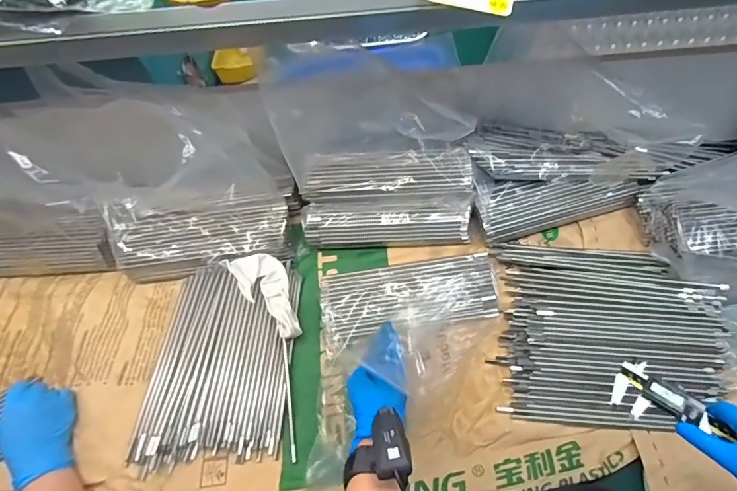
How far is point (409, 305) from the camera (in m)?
0.682
